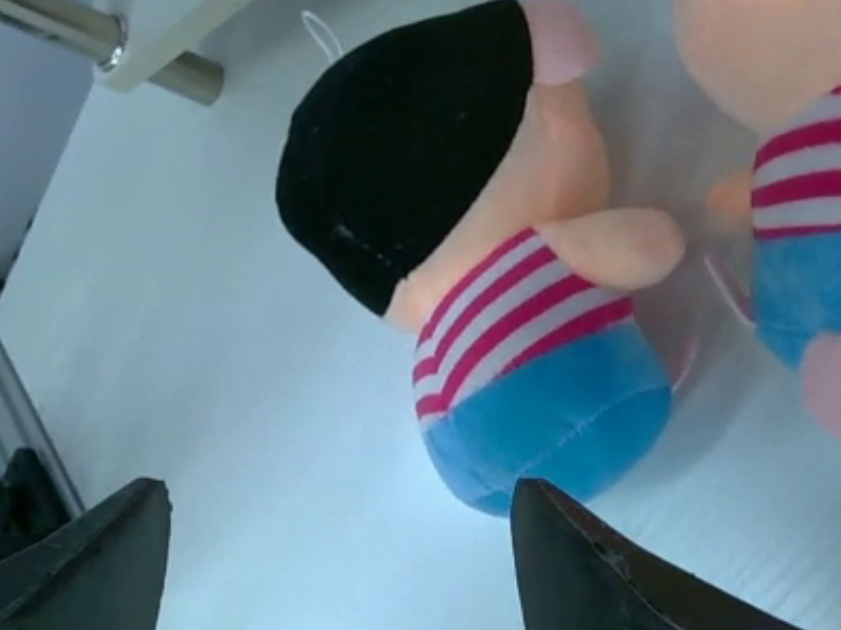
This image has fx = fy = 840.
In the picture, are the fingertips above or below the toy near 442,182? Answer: below
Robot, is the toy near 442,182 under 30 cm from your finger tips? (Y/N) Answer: Y
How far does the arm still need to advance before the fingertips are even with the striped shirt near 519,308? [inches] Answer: roughly 3.6 in
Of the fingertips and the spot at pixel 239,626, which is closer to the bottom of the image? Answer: the spot at pixel 239,626
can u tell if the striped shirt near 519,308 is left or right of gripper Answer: right
